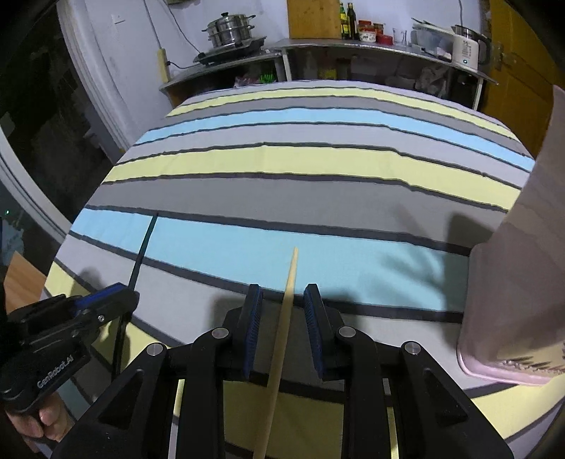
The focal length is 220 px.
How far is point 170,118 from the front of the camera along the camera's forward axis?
1.190 feet

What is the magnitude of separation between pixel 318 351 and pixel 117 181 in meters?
0.353

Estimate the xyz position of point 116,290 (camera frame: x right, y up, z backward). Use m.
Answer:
(-0.127, -0.042, -0.128)

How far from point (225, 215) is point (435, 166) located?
20.6 cm

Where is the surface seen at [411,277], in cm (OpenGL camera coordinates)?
(8.2, -2.6, -11.8)

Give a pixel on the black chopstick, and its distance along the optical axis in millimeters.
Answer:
(140, 255), 169 millimeters

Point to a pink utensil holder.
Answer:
(521, 255)

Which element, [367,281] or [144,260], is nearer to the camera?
[367,281]

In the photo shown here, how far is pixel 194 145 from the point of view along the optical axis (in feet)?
0.844

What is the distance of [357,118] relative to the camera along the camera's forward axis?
23.1 centimetres

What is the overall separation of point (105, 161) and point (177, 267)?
3026 mm

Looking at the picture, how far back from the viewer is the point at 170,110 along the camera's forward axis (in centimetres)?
105.2

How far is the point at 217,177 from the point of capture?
0.205 meters

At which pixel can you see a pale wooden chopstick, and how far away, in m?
(288, 293), 0.128 m

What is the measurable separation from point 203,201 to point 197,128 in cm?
18.0

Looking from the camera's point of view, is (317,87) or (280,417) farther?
(317,87)

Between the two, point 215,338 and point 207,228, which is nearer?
point 215,338

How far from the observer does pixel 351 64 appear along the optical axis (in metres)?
0.921

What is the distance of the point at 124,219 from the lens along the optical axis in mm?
203

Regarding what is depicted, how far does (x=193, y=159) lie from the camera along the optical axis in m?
0.237
